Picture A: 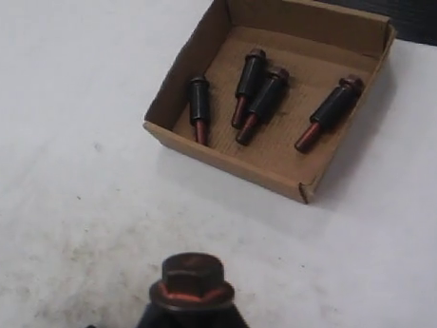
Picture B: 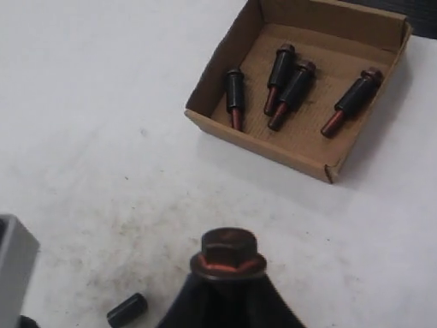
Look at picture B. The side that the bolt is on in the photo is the right.
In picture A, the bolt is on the right.
